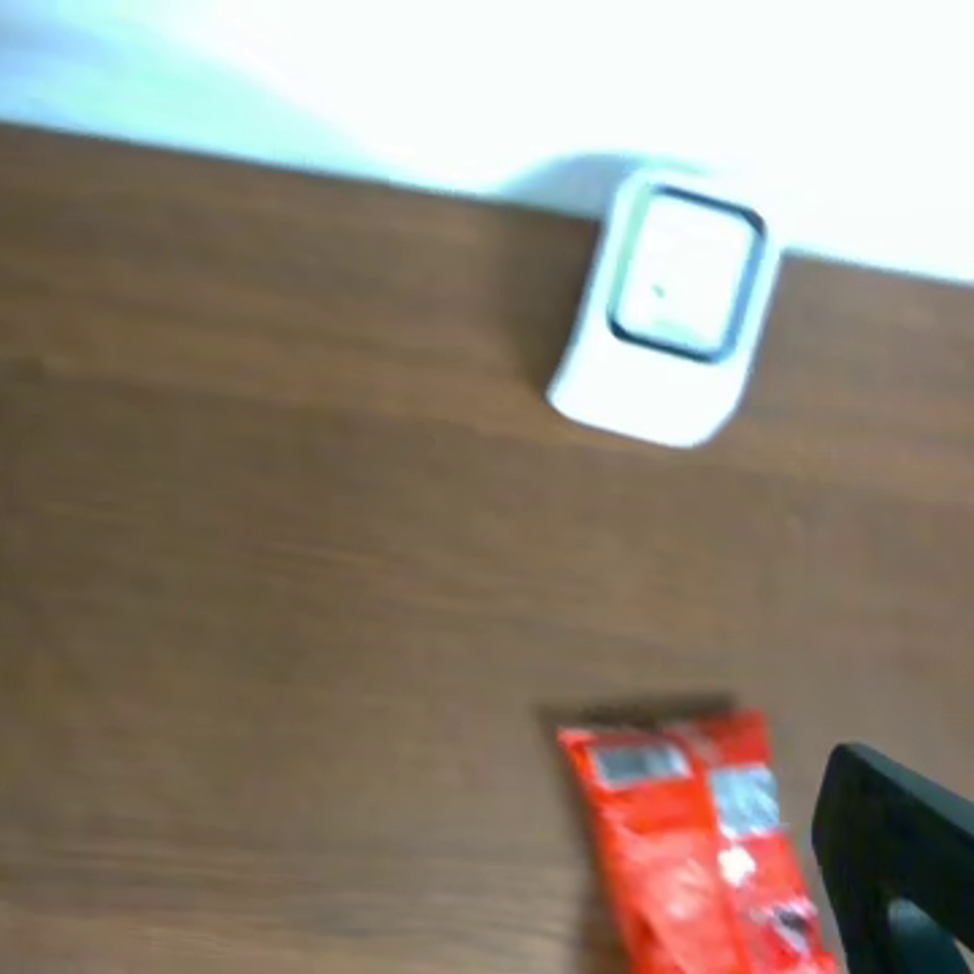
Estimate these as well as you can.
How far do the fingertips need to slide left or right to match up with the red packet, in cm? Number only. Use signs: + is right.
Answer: +14.8
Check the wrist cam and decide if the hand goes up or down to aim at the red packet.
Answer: down
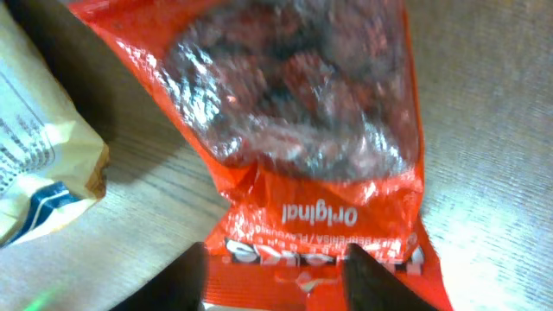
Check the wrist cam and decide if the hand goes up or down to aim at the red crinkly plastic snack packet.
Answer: up
